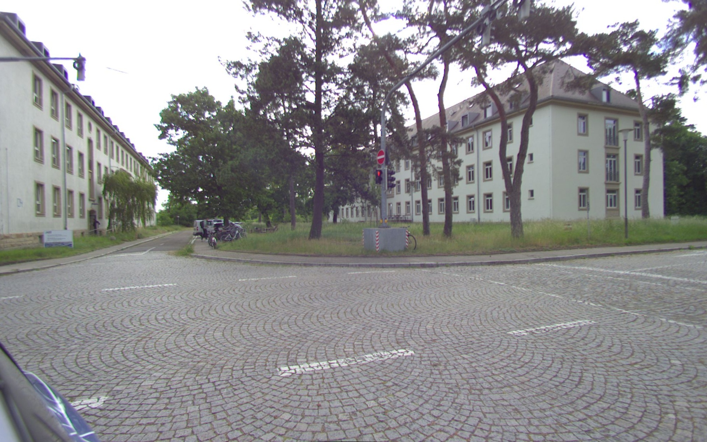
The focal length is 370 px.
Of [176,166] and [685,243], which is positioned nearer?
[685,243]

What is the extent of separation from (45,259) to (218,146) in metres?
14.7

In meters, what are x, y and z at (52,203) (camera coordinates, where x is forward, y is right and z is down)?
(26.17, -21.03, -1.16)

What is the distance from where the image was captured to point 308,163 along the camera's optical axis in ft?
58.3

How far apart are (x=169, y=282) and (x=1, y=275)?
26.4ft

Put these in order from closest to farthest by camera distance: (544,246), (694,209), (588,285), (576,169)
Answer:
(588,285)
(544,246)
(576,169)
(694,209)

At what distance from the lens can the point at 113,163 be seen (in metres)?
44.3

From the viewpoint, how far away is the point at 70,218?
2945 cm

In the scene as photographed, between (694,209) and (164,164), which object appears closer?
(164,164)

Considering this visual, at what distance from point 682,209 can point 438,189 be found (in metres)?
59.6

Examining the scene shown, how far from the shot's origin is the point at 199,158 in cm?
2989

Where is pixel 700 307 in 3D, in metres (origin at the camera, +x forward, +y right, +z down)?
(6.07, 5.83, 1.41)

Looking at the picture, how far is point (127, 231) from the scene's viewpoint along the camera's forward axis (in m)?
38.1

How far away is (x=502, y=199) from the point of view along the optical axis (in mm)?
39525

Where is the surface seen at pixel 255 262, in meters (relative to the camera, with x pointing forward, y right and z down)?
(14.08, -3.56, 1.60)

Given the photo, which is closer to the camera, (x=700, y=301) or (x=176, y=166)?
(x=700, y=301)

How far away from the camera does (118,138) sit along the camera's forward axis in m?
44.4

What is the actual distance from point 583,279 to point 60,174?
33.6 meters

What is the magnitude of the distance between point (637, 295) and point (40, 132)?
31897mm

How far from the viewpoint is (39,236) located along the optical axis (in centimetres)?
2398

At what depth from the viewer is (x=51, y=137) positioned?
26.2m

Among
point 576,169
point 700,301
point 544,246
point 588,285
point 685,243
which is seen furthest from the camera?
point 576,169

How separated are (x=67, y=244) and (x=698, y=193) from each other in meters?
97.6
